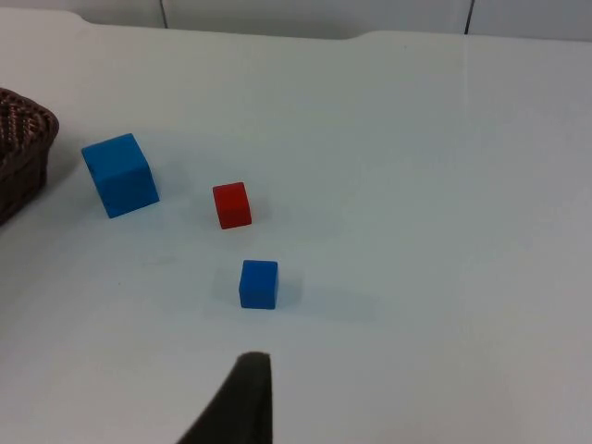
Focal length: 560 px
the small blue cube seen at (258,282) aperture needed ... 1.2 inches
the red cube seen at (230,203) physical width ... 1.1 inches
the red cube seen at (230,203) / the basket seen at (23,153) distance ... 7.1 inches
